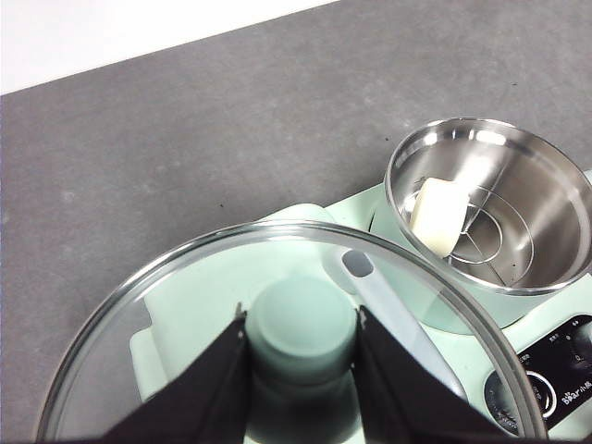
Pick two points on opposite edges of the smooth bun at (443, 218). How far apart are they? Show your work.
Actual span ≈ 3.9 cm
Edge pixels: (412, 210), (462, 223)
Apparent span = sqrt((462 - 412)^2 + (223 - 210)^2) = 52 px
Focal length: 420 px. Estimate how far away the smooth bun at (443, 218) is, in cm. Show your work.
Depth = focal length * actual span / apparent span = 420 * 3.9 / 52 = 31.5 cm
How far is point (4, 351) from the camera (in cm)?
36.5
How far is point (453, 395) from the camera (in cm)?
7.6
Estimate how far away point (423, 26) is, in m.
0.669
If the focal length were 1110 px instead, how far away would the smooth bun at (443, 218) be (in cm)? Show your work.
Depth = focal length * actual span / apparent span = 1110 * 3.9 / 52 = 83.2 cm
